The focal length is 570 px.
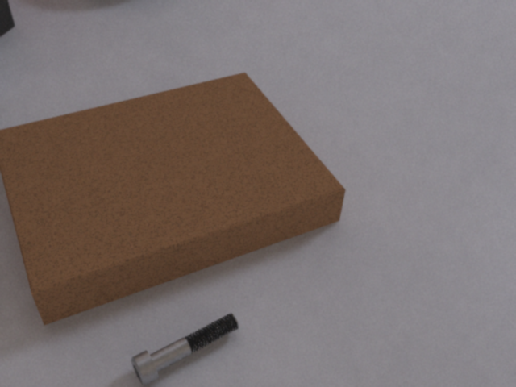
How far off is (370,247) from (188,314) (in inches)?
3.87

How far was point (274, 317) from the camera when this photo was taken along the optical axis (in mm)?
258

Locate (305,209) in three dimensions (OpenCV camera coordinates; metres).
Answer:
(0.023, 0.008, 0.281)

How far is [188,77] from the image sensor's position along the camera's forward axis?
0.396 meters

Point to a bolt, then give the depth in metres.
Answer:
(181, 348), 0.234 metres

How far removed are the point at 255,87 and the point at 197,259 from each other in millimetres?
127

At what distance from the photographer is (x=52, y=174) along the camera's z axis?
0.285 meters

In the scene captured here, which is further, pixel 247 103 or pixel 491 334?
pixel 247 103

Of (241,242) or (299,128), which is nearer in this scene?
(241,242)

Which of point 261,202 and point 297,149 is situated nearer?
point 261,202

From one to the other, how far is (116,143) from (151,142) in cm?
1.8

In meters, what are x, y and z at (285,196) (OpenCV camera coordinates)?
(0.014, 0.001, 0.279)

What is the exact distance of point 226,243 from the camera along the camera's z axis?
0.270 metres

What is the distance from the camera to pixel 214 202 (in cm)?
27.4

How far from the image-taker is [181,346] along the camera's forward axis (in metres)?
0.234

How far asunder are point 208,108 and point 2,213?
125mm

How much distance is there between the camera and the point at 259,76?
0.400 metres

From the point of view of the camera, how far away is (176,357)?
0.764 feet
